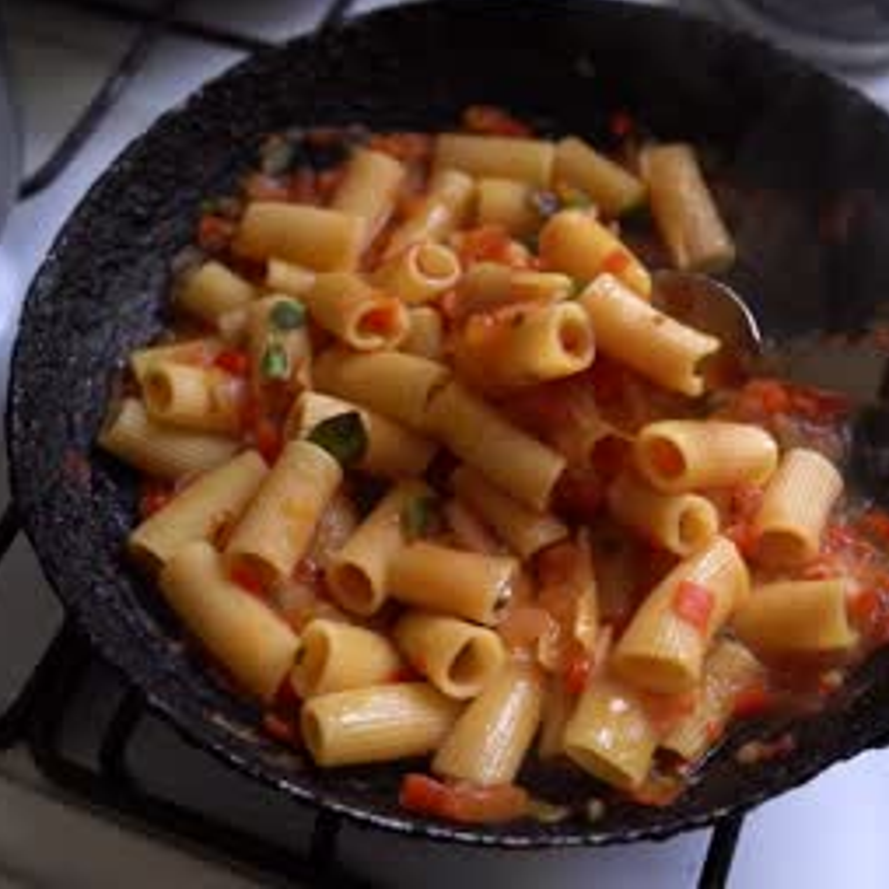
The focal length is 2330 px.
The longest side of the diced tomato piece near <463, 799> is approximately 30 millimeters.
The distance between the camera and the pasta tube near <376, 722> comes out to 556 millimeters.
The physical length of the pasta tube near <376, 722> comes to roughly 38 millimeters.
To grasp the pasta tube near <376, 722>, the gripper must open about 18 millimeters.
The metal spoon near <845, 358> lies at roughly 600 millimeters from the camera.
